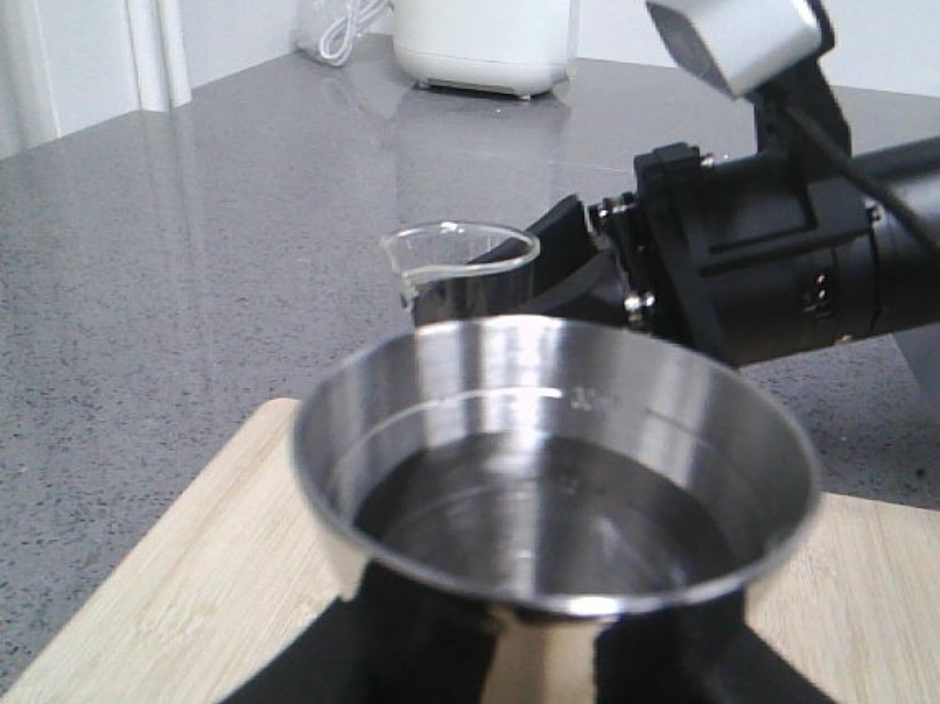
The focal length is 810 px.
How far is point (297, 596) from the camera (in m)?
0.239
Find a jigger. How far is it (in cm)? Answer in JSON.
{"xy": [550, 500], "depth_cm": 9.6}
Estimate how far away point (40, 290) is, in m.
0.432
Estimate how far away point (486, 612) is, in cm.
5.5
